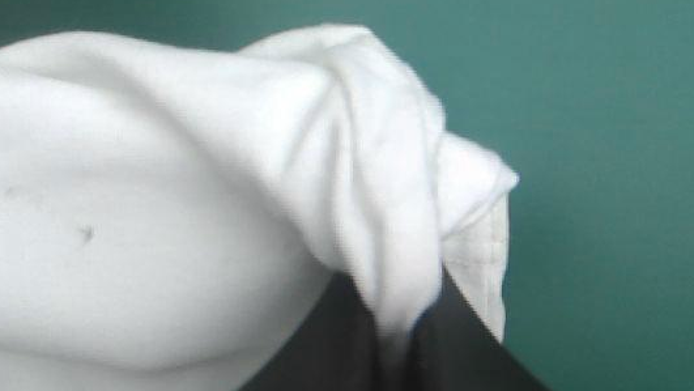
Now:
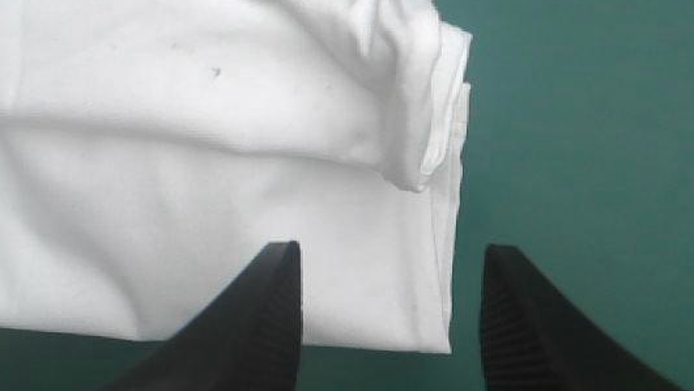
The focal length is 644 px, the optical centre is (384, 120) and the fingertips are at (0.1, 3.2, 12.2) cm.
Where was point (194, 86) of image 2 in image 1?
[50, 261]
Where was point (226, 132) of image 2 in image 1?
[114, 344]
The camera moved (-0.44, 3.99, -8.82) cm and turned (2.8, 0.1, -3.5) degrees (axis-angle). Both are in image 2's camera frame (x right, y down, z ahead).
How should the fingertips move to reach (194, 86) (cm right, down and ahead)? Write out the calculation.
In image 1: (50, 261)
Lens distortion: small
Corrected for the turn = (50, 261) rotated by (-2.8, -0.1, 3.5) degrees = (36, 273)
Disparity in y = 273 - 86 = 187 px
Pixels from centre = 273 - 120 = 153 px
Depth = (focal length * move down - pixels from centre * move ahead) / disparity = (644 * 3.99 - 153 * (-8.82)) / 187 = (2569.56 - (-1349.46)) / 187 = 3919.02 / 187 = 21.0 cm
Right of the camera = (x - centre x) * depth / focal length = (194 - 384) * 21.0 / 644 = -6.2 cm
Down from the camera = (y - centre y) * depth / focal length = (86 - 120) * 21.0 / 644 = -1.1 cm
From the fingertips = (right, down, depth) - fingertips = (-6.2, -1.1, 21.0) - (0.1, 3.2, 12.2) = (-6.3, -4.3, 8.8) cm
Between the fingers? no
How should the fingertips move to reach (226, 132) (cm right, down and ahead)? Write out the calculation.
In image 1: (114, 344)
Lens distortion: small
Corrected for the turn = (114, 344) rotated by (-2.8, -0.1, 3.5) degrees = (93, 363)
Disparity in y = 363 - 132 = 231 px
Pixels from centre = 363 - 120 = 243 px
Depth = (focal length * move down - pixels from centre * move ahead) / disparity = (644 * 3.99 - 243 * (-8.82)) / 231 = (2569.56 - (-2143.26)) / 231 = 4712.82 / 231 = 20.4 cm
Right of the camera = (x - centre x) * depth / focal length = (226 - 384) * 20.4 / 644 = -5.0 cm
Down from the camera = (y - centre y) * depth / focal length = (132 - 120) * 20.4 / 644 = 0.4 cm
From the fingertips = (right, down, depth) - fingertips = (-5.0, 0.4, 20.4) - (0.1, 3.2, 12.2) = (-5.1, -2.8, 8.2) cm
Between the fingers? no
